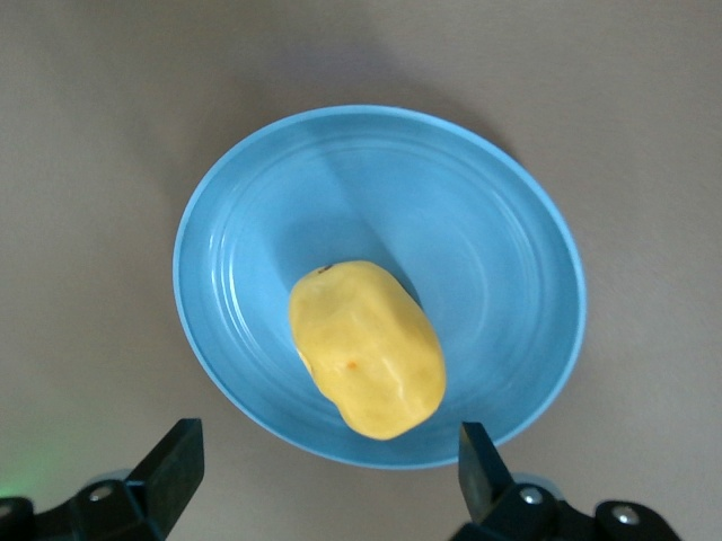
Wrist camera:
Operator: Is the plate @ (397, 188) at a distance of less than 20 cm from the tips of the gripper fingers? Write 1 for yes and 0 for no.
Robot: 1
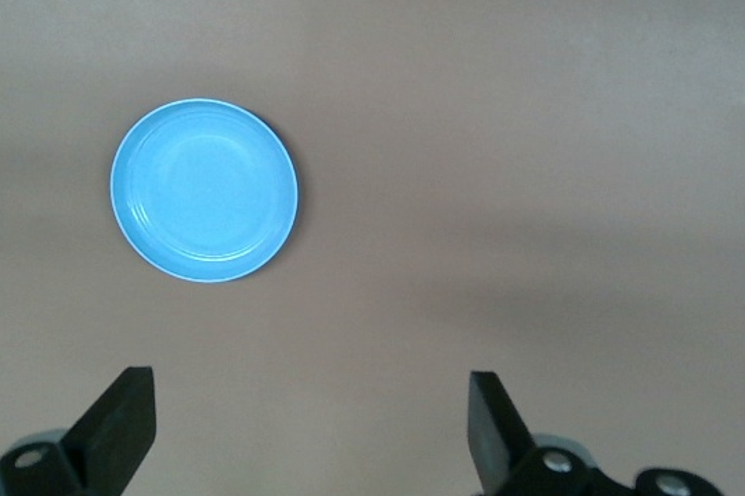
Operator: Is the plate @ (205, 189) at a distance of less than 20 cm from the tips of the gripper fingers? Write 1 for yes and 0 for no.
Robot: 0
